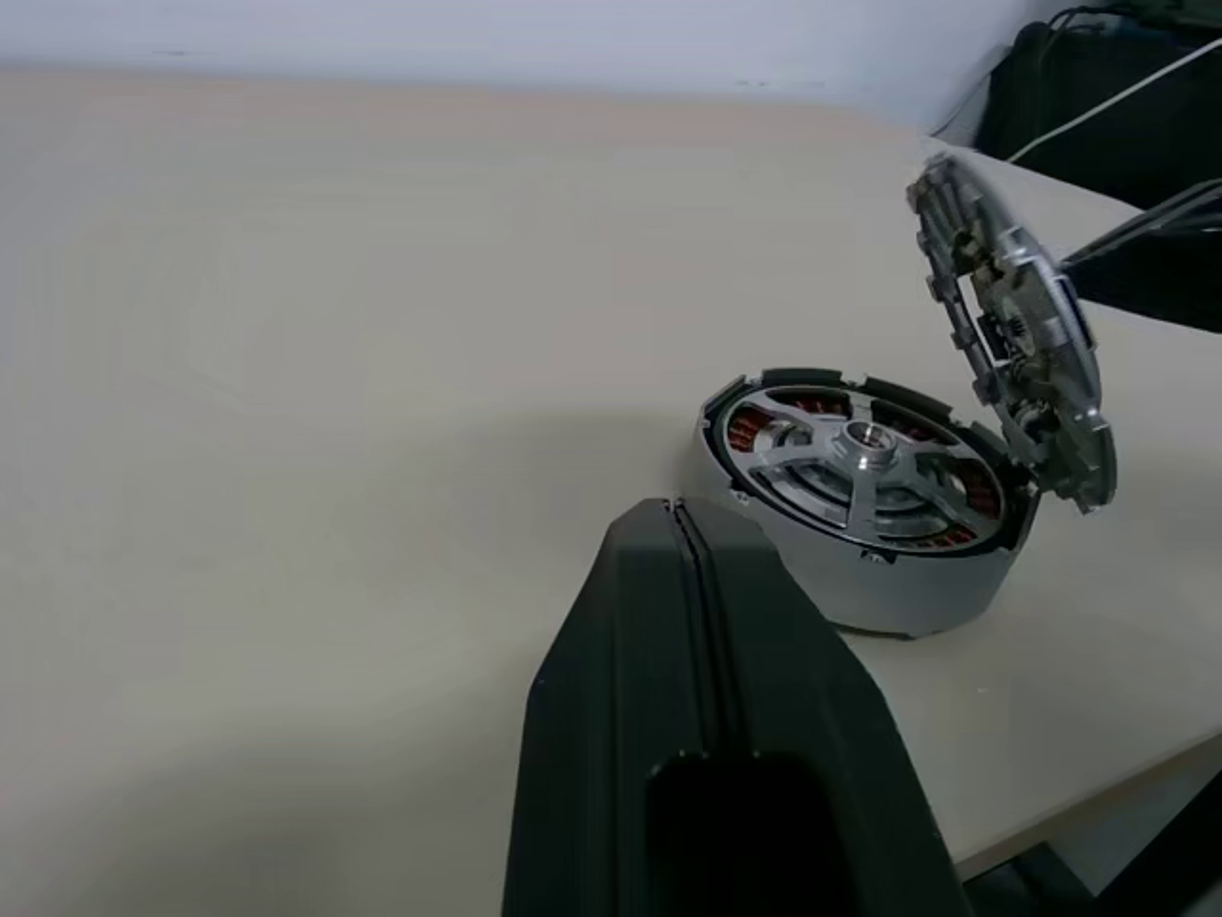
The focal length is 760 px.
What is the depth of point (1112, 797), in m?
0.166
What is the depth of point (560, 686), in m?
0.069
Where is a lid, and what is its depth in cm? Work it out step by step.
Location: (1024, 339)
Edge pixels: (941, 155), (1098, 505)
Size in pixels = √((1098 − 941)² + (505 − 155)²) = 384 px
Actual size ≈ 8.1 cm
Distance from the camera = focal length × actual size ÷ size in pixels = 760 × 8.1 ÷ 384 = 16.0 cm
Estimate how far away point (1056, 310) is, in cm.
14.0
